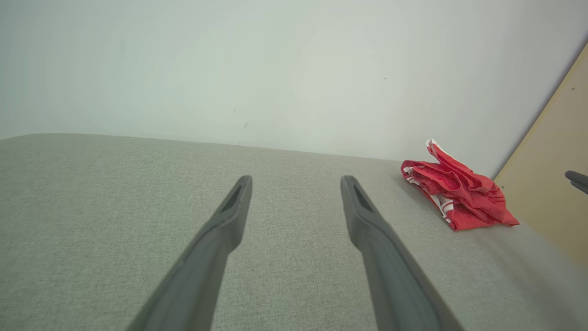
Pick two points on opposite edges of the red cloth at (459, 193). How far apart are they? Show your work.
True size ≈ 8.6 cm
Edge pixels: (441, 211), (480, 175)
Size in the image = √((480 − 441)² + (211 − 175)²) = 53 px
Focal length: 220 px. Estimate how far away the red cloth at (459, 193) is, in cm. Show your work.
Depth = focal length × true size / size in the image = 220 × 8.6 / 53 = 35.7 cm
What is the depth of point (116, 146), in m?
0.353
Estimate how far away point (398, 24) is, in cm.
54.5
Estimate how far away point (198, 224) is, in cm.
25.4
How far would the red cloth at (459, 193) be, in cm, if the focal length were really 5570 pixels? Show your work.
Depth = focal length × true size / size in the image = 5570 × 8.6 / 53 = 903.8 cm
